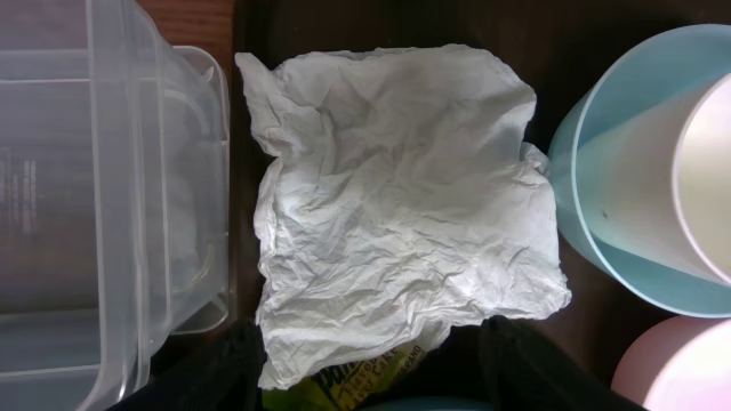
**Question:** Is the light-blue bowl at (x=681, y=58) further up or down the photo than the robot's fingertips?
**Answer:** up

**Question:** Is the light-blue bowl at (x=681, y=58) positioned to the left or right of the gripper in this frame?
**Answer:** right

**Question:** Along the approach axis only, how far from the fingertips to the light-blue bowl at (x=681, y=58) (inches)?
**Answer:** 4.1

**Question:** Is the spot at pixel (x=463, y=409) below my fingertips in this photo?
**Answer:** yes

